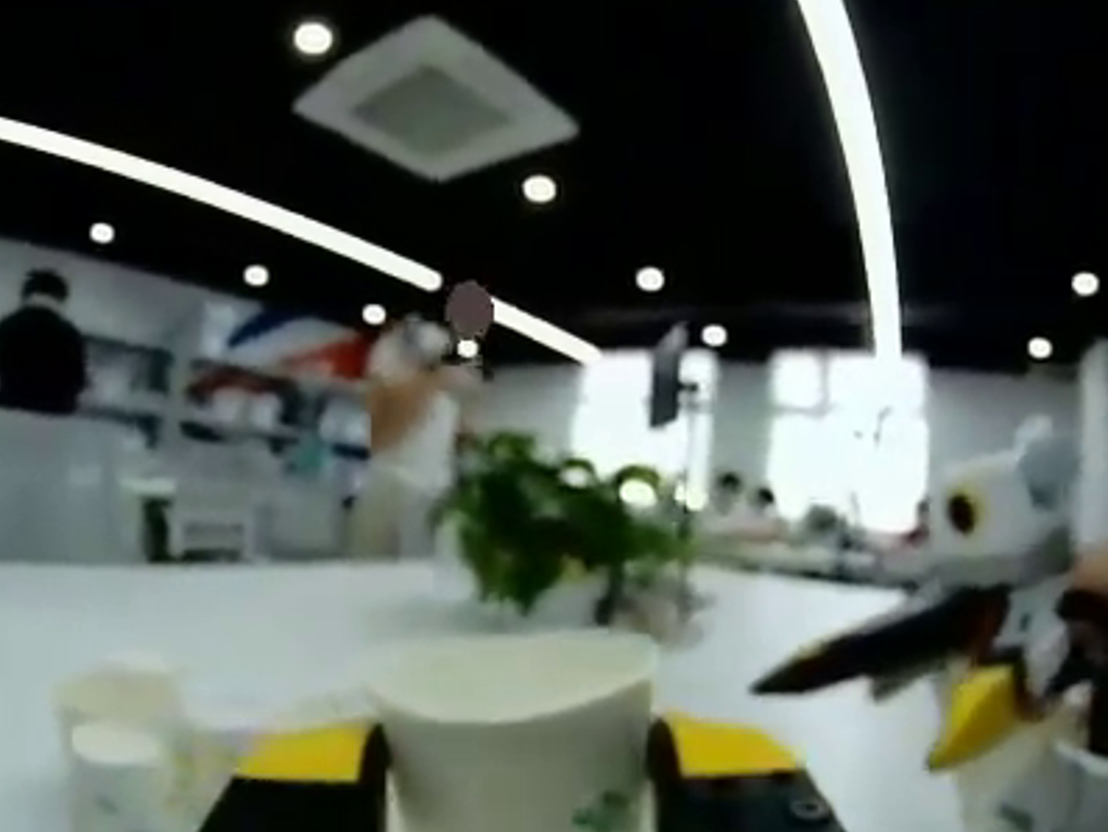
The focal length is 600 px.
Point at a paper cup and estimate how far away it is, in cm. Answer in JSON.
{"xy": [514, 732], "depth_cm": 8.8}
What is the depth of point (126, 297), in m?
4.28
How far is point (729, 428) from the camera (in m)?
5.53
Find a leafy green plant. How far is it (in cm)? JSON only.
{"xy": [540, 523], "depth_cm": 76.3}
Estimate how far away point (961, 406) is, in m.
4.18
